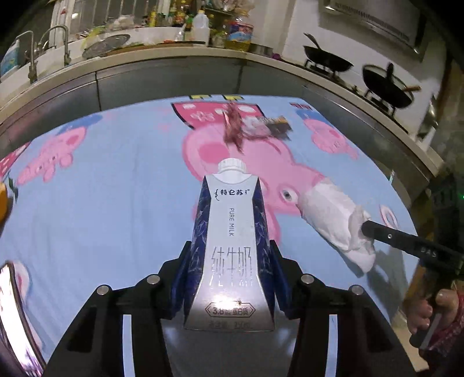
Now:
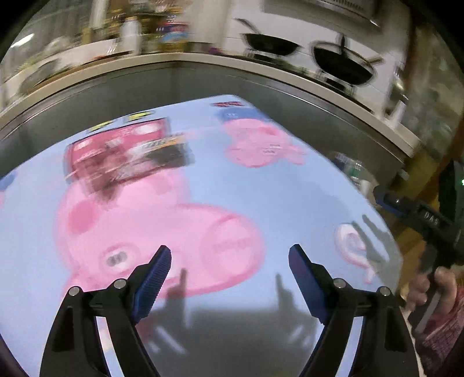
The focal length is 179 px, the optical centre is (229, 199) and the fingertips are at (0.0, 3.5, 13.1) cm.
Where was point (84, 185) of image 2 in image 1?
[208, 132]
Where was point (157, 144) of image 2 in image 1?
[268, 120]
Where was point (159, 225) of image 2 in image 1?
[281, 170]
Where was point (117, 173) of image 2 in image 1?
[242, 131]
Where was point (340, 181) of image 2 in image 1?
[382, 178]
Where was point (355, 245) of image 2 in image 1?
[392, 221]
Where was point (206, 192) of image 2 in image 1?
[304, 159]
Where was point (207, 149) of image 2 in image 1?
[297, 133]
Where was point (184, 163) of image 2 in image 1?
[285, 138]
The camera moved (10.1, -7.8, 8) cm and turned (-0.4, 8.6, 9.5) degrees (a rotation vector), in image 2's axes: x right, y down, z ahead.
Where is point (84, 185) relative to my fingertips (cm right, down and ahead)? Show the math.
In image 1: (208, 132)
Lens distortion: too large to triangulate
Depth by eye: about 17.9 cm
Right of the camera: about -19.3 cm
Down from the camera: about -1.9 cm
Offset = (right, down, depth) - fingertips = (-19.3, -1.9, 17.9) - (0.0, 3.5, 13.1) = (-19.3, -5.4, 4.8) cm
Between the fingers? no
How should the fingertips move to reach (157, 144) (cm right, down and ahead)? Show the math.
In image 1: (268, 120)
Lens distortion: too large to triangulate
Depth by eye: about 25.6 cm
Right of the camera: about -11.2 cm
Down from the camera: about -8.6 cm
Offset = (right, down, depth) - fingertips = (-11.2, -8.6, 25.6) - (0.0, 3.5, 13.1) = (-11.2, -12.1, 12.5) cm
Between the fingers? no
